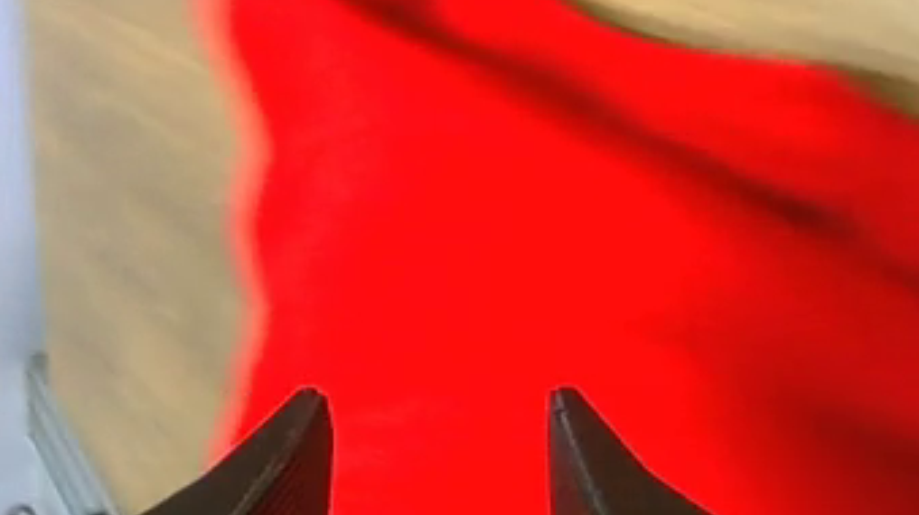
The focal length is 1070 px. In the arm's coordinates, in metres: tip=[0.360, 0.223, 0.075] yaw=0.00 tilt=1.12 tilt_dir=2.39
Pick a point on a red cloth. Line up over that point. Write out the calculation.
Red cloth: at (839, 321)
Going straight down, the gripper lands at: (714, 348)
Error right in the image ≈ 0.022 m
Error up in the image ≈ 0.009 m
Image right, in the arm's axes = (cos(yaw), sin(yaw)) = (cos(0.00), sin(0.00)) = (1.000, 0.000)
Image up, in the arm's axes = (-sin(yaw), cos(yaw)) = (0.000, 1.000)
Move = error right × image right + error up × image up = 0.022 × (1.000, 0.000) + 0.009 × (0.000, 1.000) = (0.022, 0.009) m
Goal = tip + move = (0.360, 0.223) + (0.022, 0.009) = (0.382, 0.232) m
Length of the move = √(0.022² + 0.009²) = 0.024 m
Lined up before moving (within 0.02 m)? 0.024 ≥ 0.02, so no
